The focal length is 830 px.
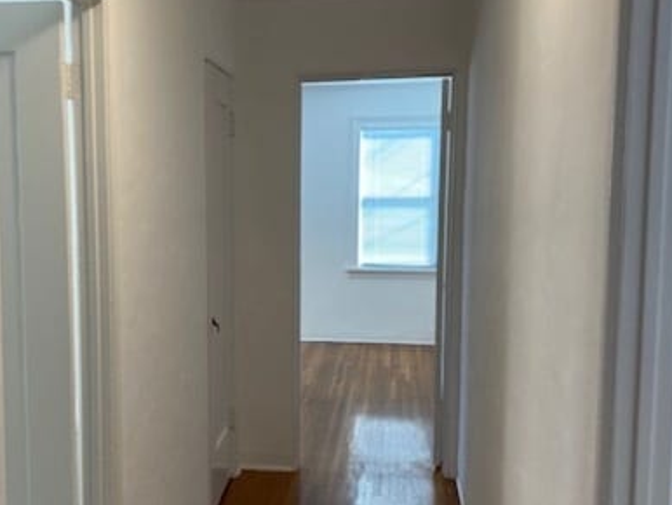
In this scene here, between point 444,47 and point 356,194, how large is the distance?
12.9 feet

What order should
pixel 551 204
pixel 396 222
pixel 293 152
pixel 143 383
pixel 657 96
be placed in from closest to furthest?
1. pixel 657 96
2. pixel 551 204
3. pixel 143 383
4. pixel 293 152
5. pixel 396 222

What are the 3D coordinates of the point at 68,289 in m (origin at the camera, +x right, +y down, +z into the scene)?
(-0.77, 0.11, 2.31)

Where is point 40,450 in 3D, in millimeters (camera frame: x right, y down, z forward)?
(-861, 577, 2324)

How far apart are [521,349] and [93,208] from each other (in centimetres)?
124

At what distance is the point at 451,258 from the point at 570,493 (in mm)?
2740

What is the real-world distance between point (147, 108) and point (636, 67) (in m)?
1.74

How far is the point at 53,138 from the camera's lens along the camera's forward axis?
2.26 metres

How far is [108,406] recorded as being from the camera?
7.81ft

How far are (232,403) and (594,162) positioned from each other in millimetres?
3061

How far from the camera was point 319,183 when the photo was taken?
26.7ft

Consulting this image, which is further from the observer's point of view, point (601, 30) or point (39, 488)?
point (39, 488)

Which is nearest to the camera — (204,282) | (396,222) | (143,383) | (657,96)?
(657,96)

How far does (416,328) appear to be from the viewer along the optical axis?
26.4 ft

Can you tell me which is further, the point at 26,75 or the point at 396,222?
the point at 396,222

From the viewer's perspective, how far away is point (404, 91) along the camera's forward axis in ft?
26.0

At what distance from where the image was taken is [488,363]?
2.98 m

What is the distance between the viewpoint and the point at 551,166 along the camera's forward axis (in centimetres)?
187

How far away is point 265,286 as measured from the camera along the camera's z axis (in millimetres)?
4321

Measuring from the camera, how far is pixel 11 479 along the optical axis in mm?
2333

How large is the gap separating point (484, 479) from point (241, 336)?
1728 mm

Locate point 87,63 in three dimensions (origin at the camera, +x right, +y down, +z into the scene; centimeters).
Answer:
(-70, -53, 230)

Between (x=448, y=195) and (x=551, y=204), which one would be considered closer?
(x=551, y=204)
